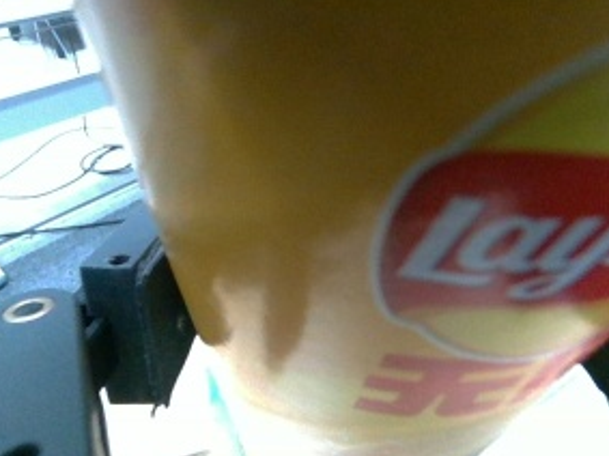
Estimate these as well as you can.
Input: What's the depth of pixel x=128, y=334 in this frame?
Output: 0.3 ft.
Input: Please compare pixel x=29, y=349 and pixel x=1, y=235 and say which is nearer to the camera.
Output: Pixel x=29, y=349.
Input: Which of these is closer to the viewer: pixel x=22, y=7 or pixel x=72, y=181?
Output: Pixel x=22, y=7.
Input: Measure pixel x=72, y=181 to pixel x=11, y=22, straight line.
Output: 2.6 ft.
